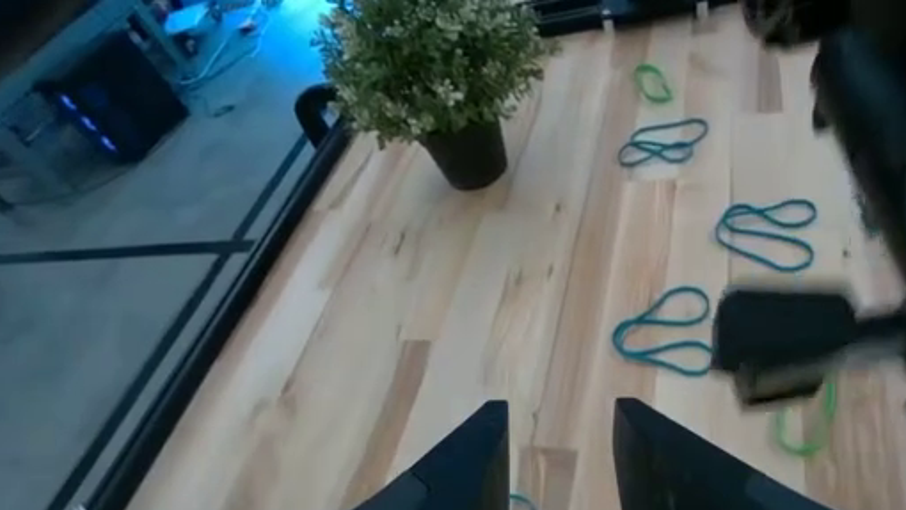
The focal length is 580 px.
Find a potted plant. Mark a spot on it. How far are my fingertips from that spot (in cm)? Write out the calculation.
Where the fingertips would meet: pixel (567, 426), depth ≈ 11.0 cm
Potted plant: pixel (432, 61), depth ≈ 43.8 cm
Forward = object depth − fingertip depth = 43.8 − 11.0 = 32.8 cm
Right of the fingertips ≈ -7.2 cm
Down from the fingertips ≈ -22.1 cm
Distance = √(forward² + right² + down²) = √(32.8² + (-7.2)² + (-22.1)²) = 40.2 cm
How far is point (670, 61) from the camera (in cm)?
61.3
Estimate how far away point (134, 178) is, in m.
2.888
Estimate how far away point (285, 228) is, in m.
0.620
